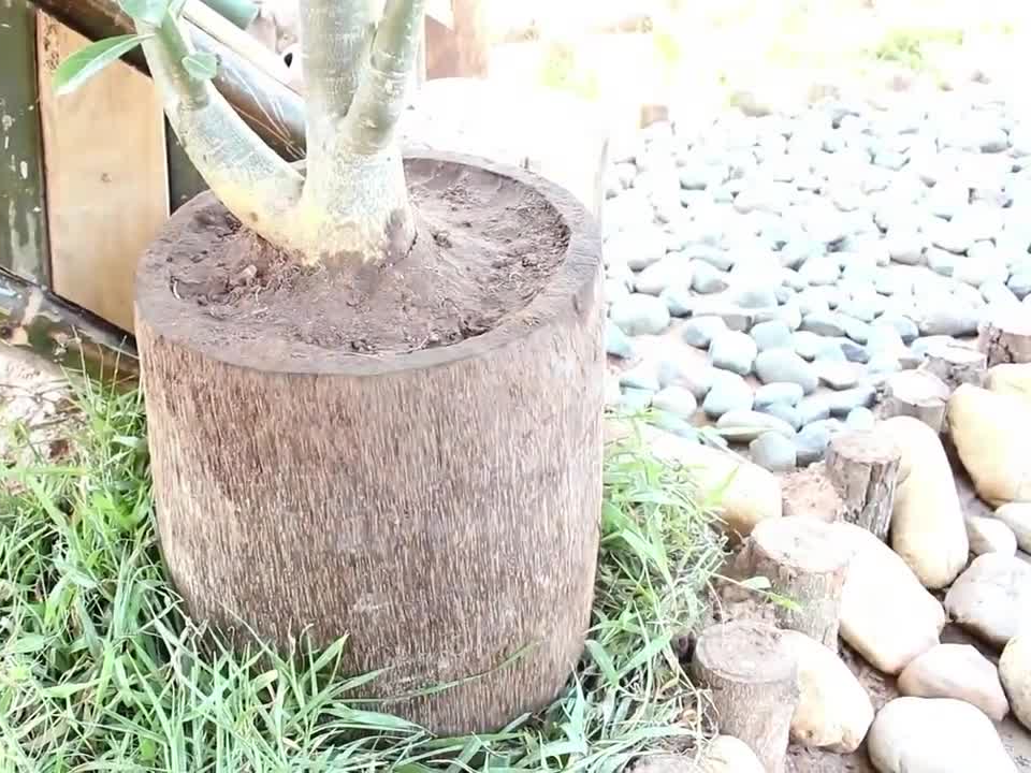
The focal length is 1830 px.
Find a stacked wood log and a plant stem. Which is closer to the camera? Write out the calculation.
Stacked wood log: pixel (865, 479), depth: about 176.5 cm
Plant stem: pixel (223, 142), depth: about 137.0 cm
Depths: 137.0 < 176.5
Answer: plant stem
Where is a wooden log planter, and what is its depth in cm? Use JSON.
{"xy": [392, 466], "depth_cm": 129.2}
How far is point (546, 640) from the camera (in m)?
1.418
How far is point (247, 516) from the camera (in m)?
1.336
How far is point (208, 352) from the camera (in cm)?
129.9
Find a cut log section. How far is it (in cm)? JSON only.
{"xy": [801, 572], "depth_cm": 158.0}
